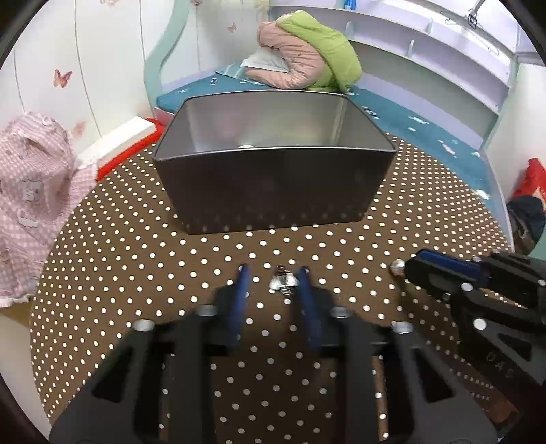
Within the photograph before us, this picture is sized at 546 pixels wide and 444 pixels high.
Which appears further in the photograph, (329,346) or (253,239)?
(253,239)

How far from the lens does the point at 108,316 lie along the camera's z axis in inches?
3.96

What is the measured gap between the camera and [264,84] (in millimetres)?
1114

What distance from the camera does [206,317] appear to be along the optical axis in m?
0.072

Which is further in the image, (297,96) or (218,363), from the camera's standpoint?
(297,96)

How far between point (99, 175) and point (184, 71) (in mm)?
883

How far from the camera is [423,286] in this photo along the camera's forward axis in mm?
101

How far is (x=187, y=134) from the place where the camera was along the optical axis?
6.02 inches

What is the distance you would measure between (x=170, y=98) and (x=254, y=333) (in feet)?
4.381

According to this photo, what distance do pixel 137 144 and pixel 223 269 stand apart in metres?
1.069

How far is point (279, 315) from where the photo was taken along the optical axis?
0.377ft

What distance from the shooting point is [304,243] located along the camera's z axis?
0.479 feet

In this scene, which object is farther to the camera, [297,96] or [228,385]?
[297,96]

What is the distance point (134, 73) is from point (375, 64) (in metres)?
1.602

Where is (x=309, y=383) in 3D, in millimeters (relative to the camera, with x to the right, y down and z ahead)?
(20, 91, 89)

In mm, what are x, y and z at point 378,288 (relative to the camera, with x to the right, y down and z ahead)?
(73, 47, 125)

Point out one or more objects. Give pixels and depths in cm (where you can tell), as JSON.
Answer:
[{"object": "dark metal tin", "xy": [273, 184], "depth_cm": 11.7}, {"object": "pink checked garment", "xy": [31, 191]}]

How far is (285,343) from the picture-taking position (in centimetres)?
10.4
